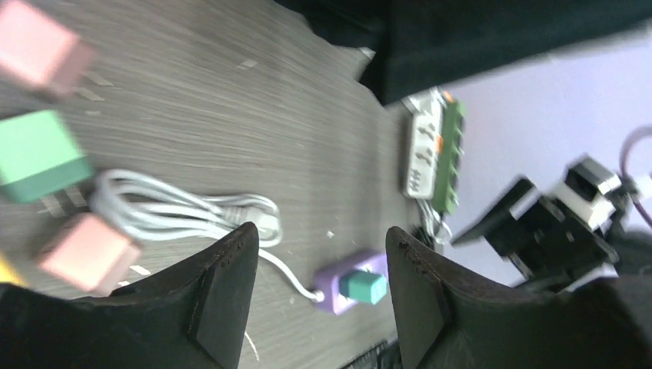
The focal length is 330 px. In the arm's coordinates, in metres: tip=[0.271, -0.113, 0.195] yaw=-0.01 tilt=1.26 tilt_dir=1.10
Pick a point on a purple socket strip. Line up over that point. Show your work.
Purple socket strip: at (367, 260)
Going straight down, the gripper lands at: (157, 229)
Offset right in the image ~ 0.313 m
Offset up in the image ~ -0.040 m
Image right, in the arm's axes = (cos(yaw), sin(yaw)) = (cos(-0.01), sin(-0.01)) = (1.000, -0.010)
Image up, in the arm's axes = (-sin(yaw), cos(yaw)) = (0.010, 1.000)
Move = offset right * image right + offset up * image up = 0.313 * (1.000, -0.010) + (-0.040) * (0.010, 1.000) = (0.313, -0.043) m
Goal = tip + move = (0.271, -0.113) + (0.313, -0.043) = (0.584, -0.156) m
Distance to move = sqrt(0.313**2 + (-0.043)**2) = 0.316 m
Lined up before the move (within 0.02 m)? 0.316 >= 0.02, so no
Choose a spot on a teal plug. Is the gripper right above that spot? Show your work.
Teal plug: at (363, 284)
Going straight down, the gripper lands at: (157, 229)
Offset right in the image ~ 0.239 m
Offset up in the image ~ -0.063 m
Image right, in the arm's axes = (cos(yaw), sin(yaw)) = (cos(-0.01), sin(-0.01)) = (1.000, -0.010)
Image up, in the arm's axes = (-sin(yaw), cos(yaw)) = (0.010, 1.000)
Move = offset right * image right + offset up * image up = 0.239 * (1.000, -0.010) + (-0.063) * (0.010, 1.000) = (0.238, -0.065) m
Goal = tip + move = (0.271, -0.113) + (0.238, -0.065) = (0.509, -0.178) m
Distance to move = sqrt(0.238**2 + (-0.065)**2) = 0.247 m
Lined up (within 0.02 m)? 0.247 >= 0.02, so no
